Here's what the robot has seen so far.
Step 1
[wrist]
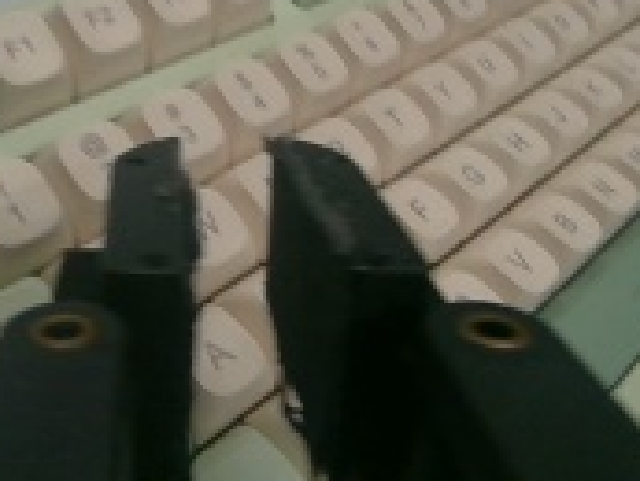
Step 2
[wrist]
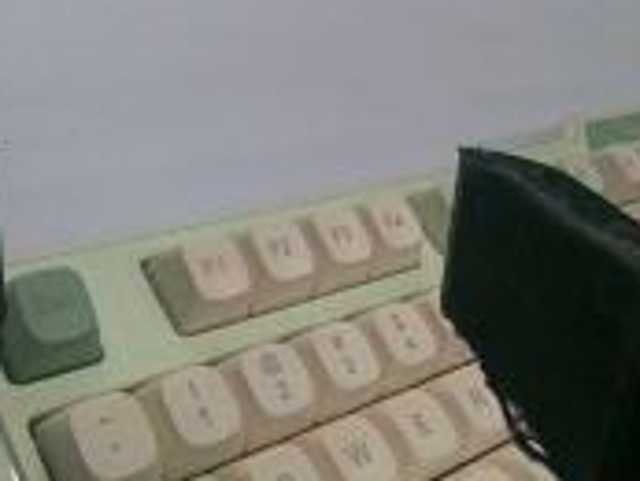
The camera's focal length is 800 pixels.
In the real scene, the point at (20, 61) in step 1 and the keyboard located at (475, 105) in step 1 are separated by 10.1 centimetres, point to point.
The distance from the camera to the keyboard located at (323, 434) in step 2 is 15.5 centimetres.
